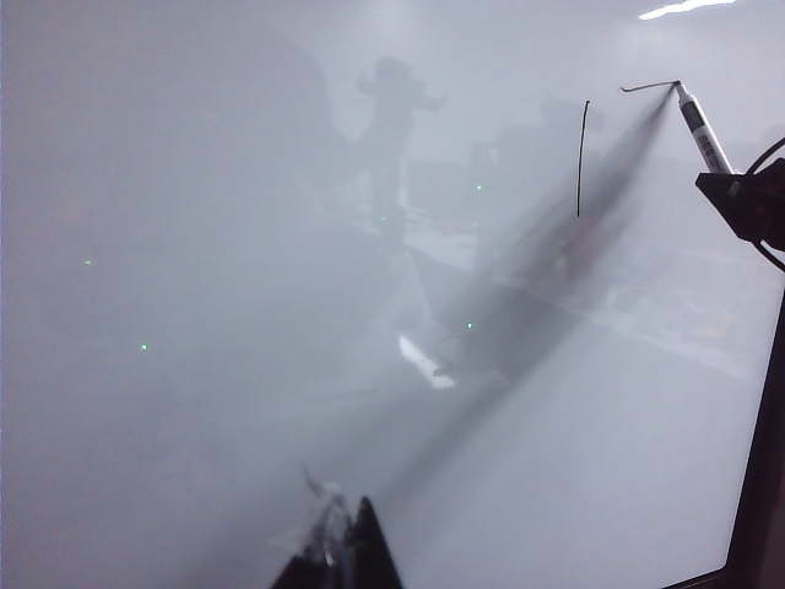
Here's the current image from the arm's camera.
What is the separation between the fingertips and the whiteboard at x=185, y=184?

11.9 in

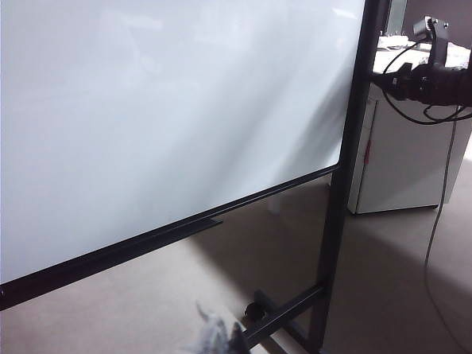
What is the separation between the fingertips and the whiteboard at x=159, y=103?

15.5 in

